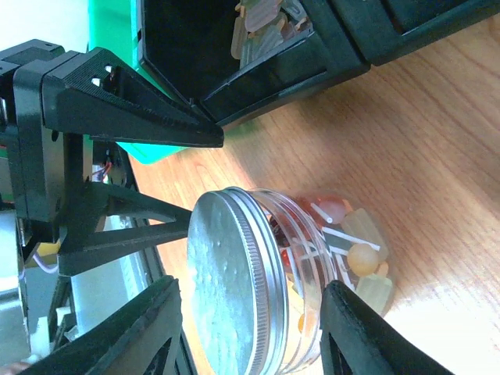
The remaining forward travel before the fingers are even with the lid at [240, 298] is 1.4 centimetres.
